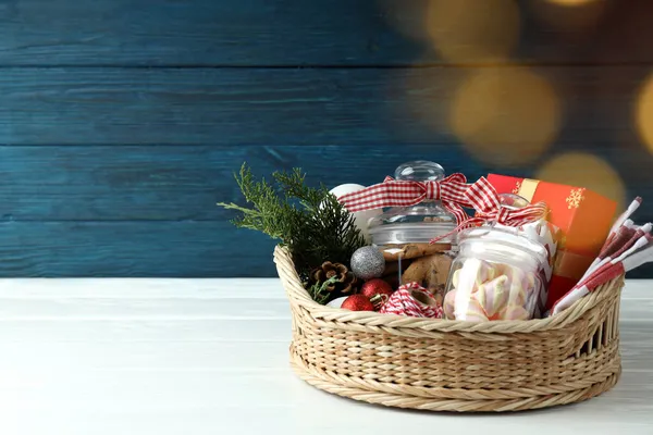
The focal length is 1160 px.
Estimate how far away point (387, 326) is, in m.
1.23
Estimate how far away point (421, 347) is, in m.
1.24
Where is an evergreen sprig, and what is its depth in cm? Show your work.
Position in the image: (297, 218)
Edge pixels: (236, 182), (355, 249)
Apparent size = √((355 − 236)² + (249 − 182)²) = 137 px
Physical size ≈ 17.3 cm
Distance = focal length × physical size ÷ apparent size = 1160 × 17.3 ÷ 137 = 146.5 cm
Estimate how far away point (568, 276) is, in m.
1.38
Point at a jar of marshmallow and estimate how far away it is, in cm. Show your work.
Position in the image: (495, 276)
Edge pixels: (443, 307), (544, 247)
Apparent size = √((544 − 443)² + (307 − 247)²) = 117 px
Physical size ≈ 13.0 cm
Distance = focal length × physical size ÷ apparent size = 1160 × 13.0 ÷ 117 = 128.9 cm
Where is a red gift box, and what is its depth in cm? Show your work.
Position in the image: (571, 222)
Edge pixels: (536, 179), (588, 266)
Apparent size = √((588 − 536)² + (266 − 179)²) = 101 px
Physical size ≈ 12.2 cm
Distance = focal length × physical size ÷ apparent size = 1160 × 12.2 ÷ 101 = 140.1 cm
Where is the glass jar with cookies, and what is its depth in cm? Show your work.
Position in the image: (417, 235)
Edge pixels: (416, 161), (418, 283)
Apparent size = √((418 − 416)² + (283 − 161)²) = 122 px
Physical size ≈ 14.9 cm
Distance = focal length × physical size ÷ apparent size = 1160 × 14.9 ÷ 122 = 141.7 cm
